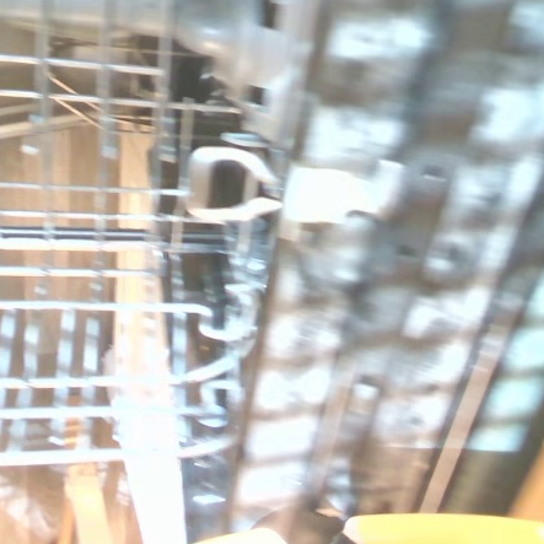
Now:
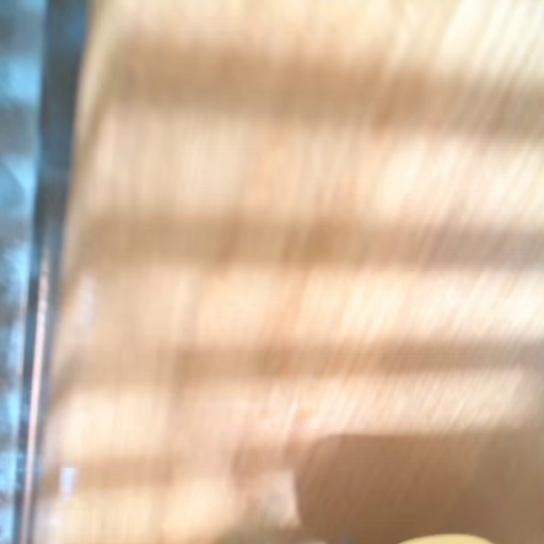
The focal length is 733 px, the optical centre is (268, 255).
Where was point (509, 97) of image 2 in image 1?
out of view
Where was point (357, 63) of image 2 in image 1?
out of view
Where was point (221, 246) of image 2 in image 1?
out of view
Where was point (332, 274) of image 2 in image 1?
out of view
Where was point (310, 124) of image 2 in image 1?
out of view
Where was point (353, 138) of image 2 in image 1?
out of view
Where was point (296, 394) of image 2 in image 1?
out of view
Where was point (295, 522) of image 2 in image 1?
out of view
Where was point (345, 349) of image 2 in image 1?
out of view
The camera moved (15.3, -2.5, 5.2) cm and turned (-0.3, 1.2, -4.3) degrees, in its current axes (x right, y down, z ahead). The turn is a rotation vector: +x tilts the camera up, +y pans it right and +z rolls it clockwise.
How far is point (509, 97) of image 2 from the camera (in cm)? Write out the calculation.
In image 1: out of view, so can't triangulate
Depth by eye: about 12.3 cm
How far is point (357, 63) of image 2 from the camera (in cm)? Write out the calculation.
In image 1: out of view, so can't triangulate
Depth by eye: about 11.1 cm
